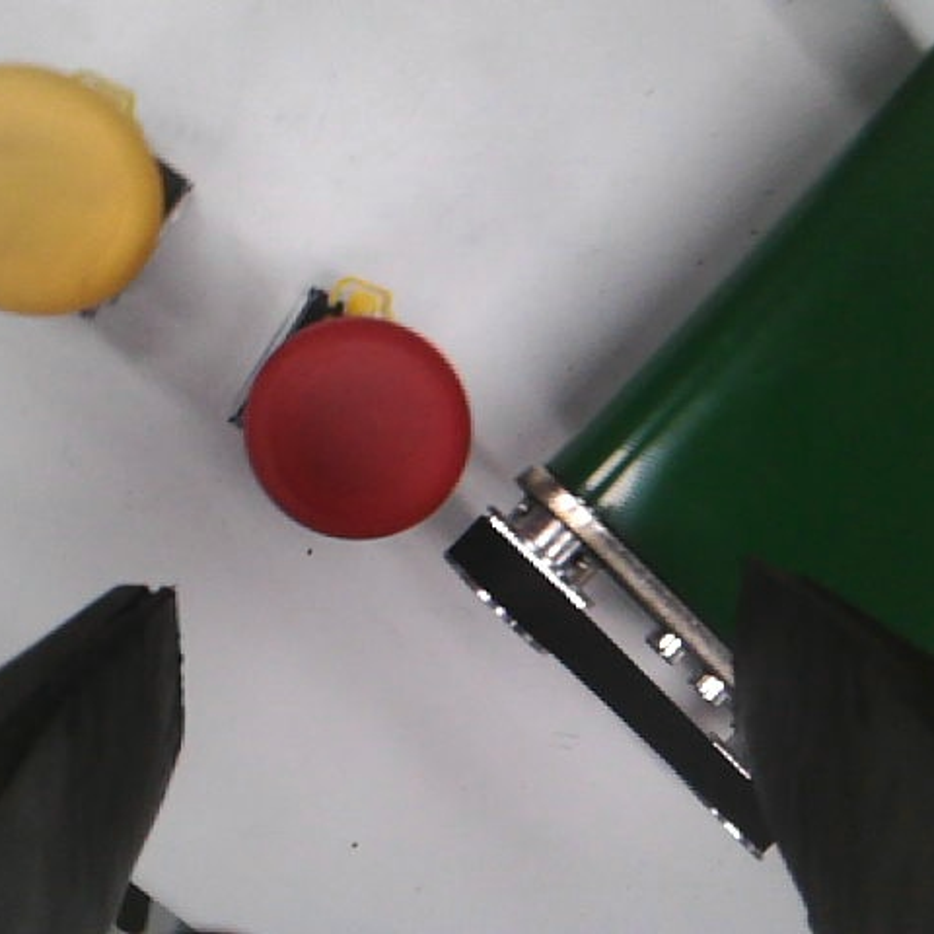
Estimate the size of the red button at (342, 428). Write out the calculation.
Physical span ≈ 3.8 cm
Edge pixels: (246, 428), (469, 428)
Span in pixels = 469 - 246 = 223 px
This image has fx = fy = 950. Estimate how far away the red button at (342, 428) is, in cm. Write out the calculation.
Depth = focal length · physical span / span in pixels = 950 · 3.8 / 223 = 16.2 cm
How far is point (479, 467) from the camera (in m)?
0.243
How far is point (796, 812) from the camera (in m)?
0.103
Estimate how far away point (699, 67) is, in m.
0.239
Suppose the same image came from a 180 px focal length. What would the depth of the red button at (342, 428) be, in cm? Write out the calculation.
Depth = focal length · physical span / span in pixels = 180 · 3.8 / 223 = 3.1 cm
